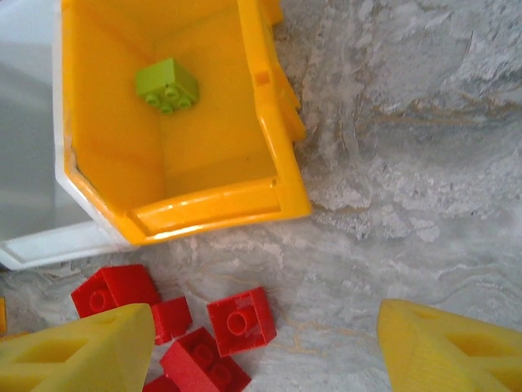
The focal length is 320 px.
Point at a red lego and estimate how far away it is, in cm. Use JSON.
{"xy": [241, 318], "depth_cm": 19.3}
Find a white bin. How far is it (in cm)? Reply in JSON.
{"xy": [35, 216], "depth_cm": 26.2}
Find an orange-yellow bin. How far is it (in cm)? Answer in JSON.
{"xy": [213, 165], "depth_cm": 22.8}
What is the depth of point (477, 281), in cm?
16.8
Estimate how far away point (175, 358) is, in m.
0.19
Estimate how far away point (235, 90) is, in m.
0.23
